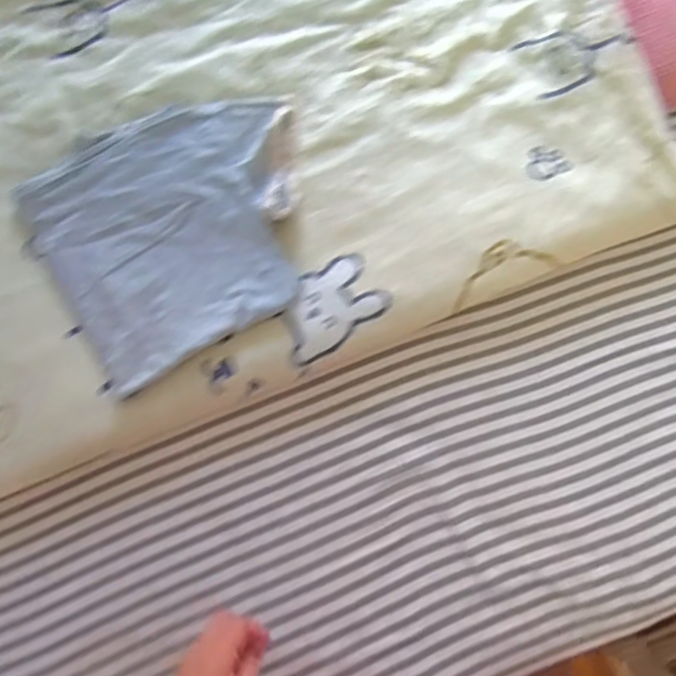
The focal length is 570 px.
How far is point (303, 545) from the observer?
663mm

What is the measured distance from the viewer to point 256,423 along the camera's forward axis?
0.66 metres

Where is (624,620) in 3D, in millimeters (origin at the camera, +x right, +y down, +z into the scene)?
(315, 299, 667)

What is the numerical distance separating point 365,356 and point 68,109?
47.0 centimetres

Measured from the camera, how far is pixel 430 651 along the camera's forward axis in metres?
0.65

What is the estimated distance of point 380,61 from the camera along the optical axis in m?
0.66

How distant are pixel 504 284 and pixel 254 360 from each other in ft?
0.96

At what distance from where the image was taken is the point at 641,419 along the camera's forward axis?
2.198 feet

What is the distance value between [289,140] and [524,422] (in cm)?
42.8

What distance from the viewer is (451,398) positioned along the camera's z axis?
2.189ft

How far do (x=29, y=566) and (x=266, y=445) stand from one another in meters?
0.27

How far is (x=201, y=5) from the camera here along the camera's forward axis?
665 millimetres

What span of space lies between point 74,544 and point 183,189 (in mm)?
400

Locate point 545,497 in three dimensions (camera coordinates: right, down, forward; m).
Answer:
(0.233, 0.171, 0.660)

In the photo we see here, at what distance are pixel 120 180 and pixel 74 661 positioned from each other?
0.51 meters

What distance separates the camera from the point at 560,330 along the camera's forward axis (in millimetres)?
664

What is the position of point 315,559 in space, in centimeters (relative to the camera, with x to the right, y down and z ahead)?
(-2.2, 23.0, 66.1)

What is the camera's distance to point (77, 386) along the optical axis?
630 millimetres
